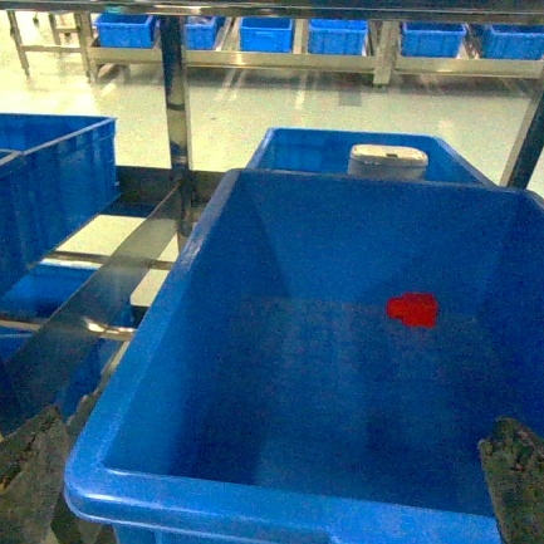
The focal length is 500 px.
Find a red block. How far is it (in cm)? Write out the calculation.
Location: (412, 310)
Endpoints: (386, 310), (437, 310)
Size in the image = 437 − 386 = 51 px
True size ≈ 6.2 cm
Depth = focal length × true size ÷ size in the image = 500 × 6.2 ÷ 51 = 60.8 cm
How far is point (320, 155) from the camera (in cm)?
99.7
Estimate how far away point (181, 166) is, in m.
1.030
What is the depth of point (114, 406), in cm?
25.6
